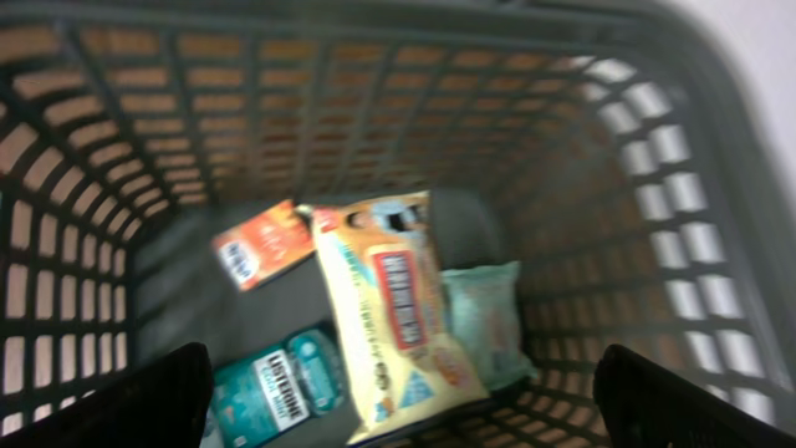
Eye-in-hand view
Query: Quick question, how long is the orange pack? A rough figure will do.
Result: 7 cm
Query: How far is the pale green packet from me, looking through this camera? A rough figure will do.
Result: 39 cm
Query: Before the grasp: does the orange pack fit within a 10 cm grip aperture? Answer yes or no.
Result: Yes
